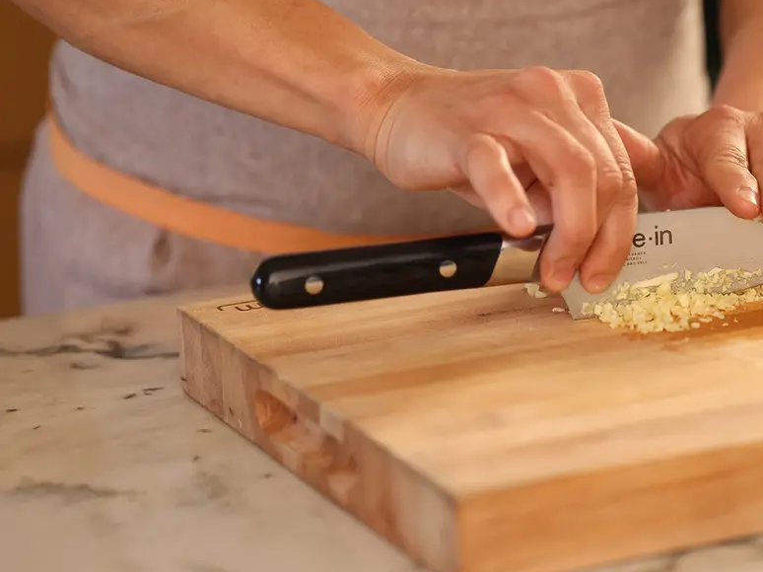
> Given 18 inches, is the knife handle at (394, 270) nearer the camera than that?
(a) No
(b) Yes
(a) No
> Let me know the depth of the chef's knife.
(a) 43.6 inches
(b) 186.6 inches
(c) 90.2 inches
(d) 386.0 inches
(a) 43.6 inches
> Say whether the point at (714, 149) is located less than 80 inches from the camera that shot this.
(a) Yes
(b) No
(a) Yes
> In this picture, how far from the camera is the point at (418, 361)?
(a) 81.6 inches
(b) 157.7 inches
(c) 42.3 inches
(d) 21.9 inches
(c) 42.3 inches
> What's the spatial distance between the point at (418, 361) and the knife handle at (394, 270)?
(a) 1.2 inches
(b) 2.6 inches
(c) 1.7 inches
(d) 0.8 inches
(c) 1.7 inches
